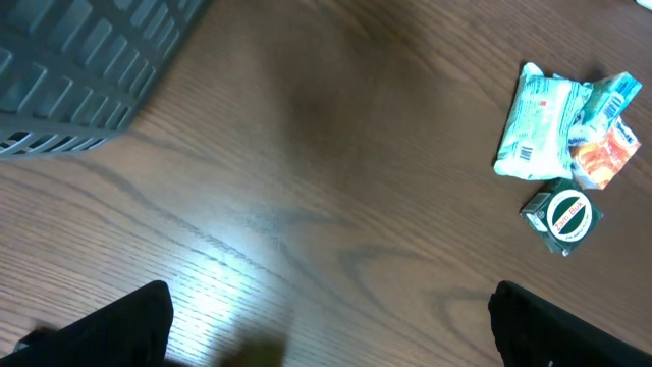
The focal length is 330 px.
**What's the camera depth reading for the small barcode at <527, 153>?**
13.5 in

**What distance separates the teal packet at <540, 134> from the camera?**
13.4 in

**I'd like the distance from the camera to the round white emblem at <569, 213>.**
13.9 in

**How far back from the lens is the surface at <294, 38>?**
13.0 in

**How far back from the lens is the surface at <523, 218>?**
14.6 in

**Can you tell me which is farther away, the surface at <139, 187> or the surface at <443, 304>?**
the surface at <443, 304>

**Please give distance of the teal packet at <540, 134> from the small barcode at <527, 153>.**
0.9 in

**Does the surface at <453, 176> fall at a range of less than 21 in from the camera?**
yes

